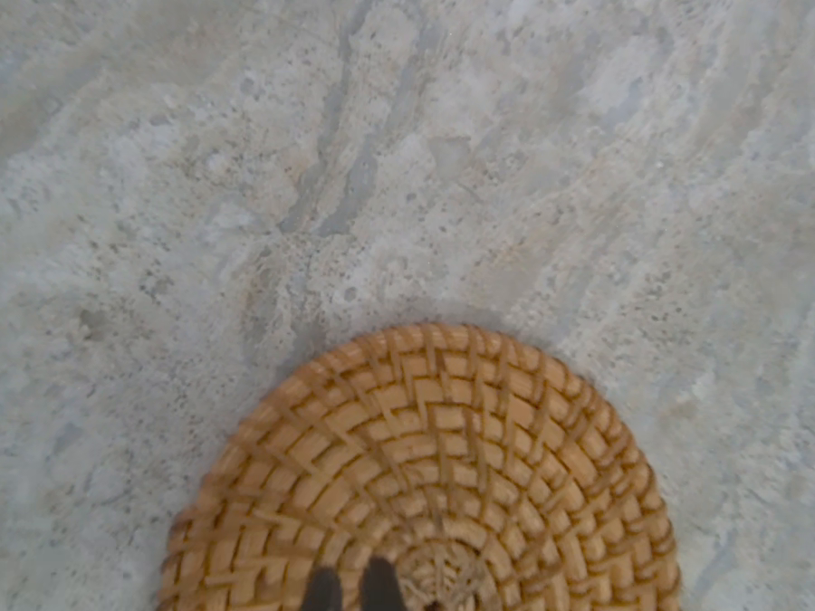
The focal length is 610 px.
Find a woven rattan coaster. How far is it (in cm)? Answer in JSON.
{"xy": [436, 452], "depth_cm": 12.4}
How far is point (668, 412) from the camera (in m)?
0.138
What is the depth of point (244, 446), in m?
0.117
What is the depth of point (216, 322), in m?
0.124
